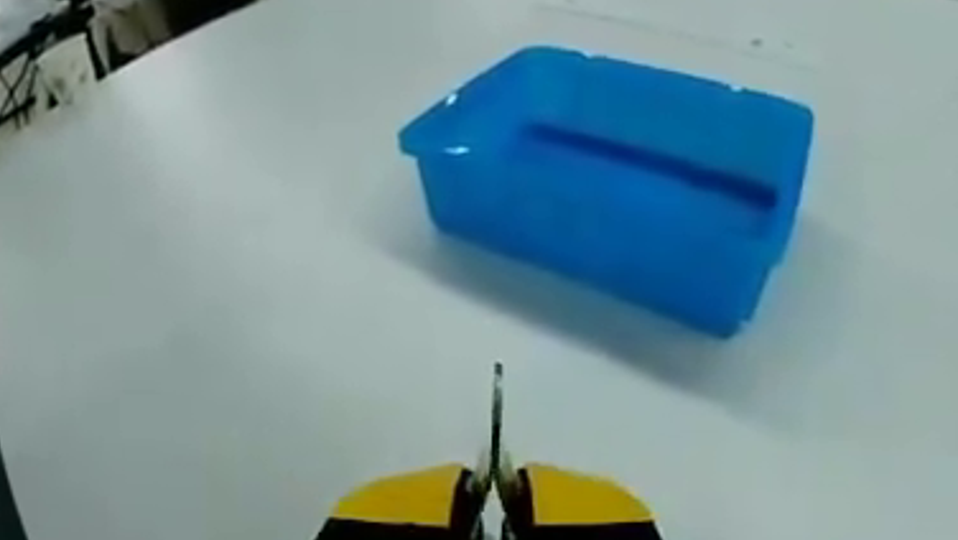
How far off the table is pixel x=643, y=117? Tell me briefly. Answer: Measured up from the table, pixel x=643, y=117 is at 2.5 cm.
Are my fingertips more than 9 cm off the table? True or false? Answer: False.
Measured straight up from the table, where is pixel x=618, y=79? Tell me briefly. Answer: Relative to the table, the height of pixel x=618, y=79 is 4.3 cm.
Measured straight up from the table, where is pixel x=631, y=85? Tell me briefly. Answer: Pixel x=631, y=85 is 4.0 cm above the table.
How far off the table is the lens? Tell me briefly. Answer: The camera is 16.6 cm above the table.
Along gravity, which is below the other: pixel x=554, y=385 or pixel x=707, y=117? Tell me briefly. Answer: The one that's lower is pixel x=554, y=385.
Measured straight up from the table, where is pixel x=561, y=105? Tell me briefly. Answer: Pixel x=561, y=105 is 2.1 cm above the table.
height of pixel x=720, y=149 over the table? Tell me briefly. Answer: Pixel x=720, y=149 is 1.9 cm above the table.
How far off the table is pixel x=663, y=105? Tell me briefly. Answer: Pixel x=663, y=105 is 3.4 cm above the table.
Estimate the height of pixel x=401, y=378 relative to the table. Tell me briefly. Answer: Relative to the table, the height of pixel x=401, y=378 is 0.0 cm.
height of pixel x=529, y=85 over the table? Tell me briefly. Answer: Measured up from the table, pixel x=529, y=85 is at 3.2 cm.
